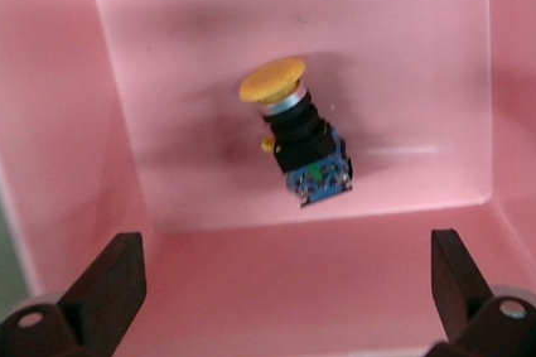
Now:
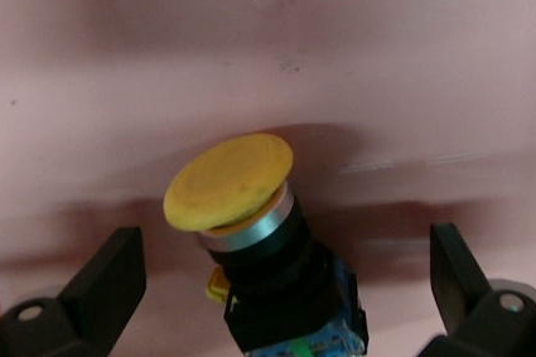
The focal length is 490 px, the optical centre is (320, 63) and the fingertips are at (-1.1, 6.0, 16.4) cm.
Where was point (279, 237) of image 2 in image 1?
[300, 107]
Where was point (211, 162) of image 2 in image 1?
[262, 72]
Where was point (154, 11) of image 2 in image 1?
out of view
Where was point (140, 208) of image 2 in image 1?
[220, 108]
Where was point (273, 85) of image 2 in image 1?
[293, 31]
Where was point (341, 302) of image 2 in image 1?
[335, 145]
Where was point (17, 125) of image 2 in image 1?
[150, 62]
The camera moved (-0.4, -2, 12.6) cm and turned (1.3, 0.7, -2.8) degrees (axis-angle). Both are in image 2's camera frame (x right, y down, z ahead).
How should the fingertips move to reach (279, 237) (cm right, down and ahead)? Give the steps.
Same point in image 1: (300, 107)
Lens distortion: small
Without the rotation = (300, 107) rotated by (-1.3, -0.7, 2.8) degrees = (292, 117)
Disparity in y = 117 − 237 = -120 px
Pixels from centre = 117 − 63 = 54 px
Depth = (focal length × move down − pixels from centre × move ahead) ÷ disparity = (490 × (-2) − 54 × 12.6) ÷ (-120) = (-980 − 680.4) ÷ (-120) = -1660.4 ÷ (-120) = 13.8 cm
Right of the camera = (x − centre x) × depth ÷ focal length = (279 − 320) × 13.8 ÷ 490 = -1.2 cm
Down from the camera = (y − centre y) × depth ÷ focal length = (237 − 63) × 13.8 ÷ 490 = 4.9 cm
From the fingertips = (right, down, depth) − fingertips = (-1.2, 4.9, 13.8) − (-1.1, 6.0, 16.4) = (-0.1, -1.1, -2.6) cm
Is that point where the fingertips would close? maybe
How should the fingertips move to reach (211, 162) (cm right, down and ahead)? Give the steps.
Same point in image 1: (262, 72)
Lens distortion: small
Without the rotation = (262, 72) rotated by (-1.3, -0.7, 2.8) degrees = (255, 80)
Disparity in y = 80 − 162 = -82 px
Pixels from centre = 80 − 63 = 17 px
Depth = (focal length × move down − pixels from centre × move ahead) ÷ disparity = (490 × (-2) − 17 × 12.6) ÷ (-82) = (-980 − 214.2) ÷ (-82) = -1194.2 ÷ (-82) = 14.6 cm
Right of the camera = (x − centre x) × depth ÷ focal length = (211 − 320) × 14.6 ÷ 490 = -3.2 cm
Down from the camera = (y − centre y) × depth ÷ focal length = (162 − 63) × 14.6 ÷ 490 = 2.9 cm
From the fingertips = (right, down, depth) − fingertips = (-3.2, 2.9, 14.6) − (-1.1, 6.0, 16.4) = (-2.1, -3.1, -1.8) cm
Is that point where the fingertips would close? no
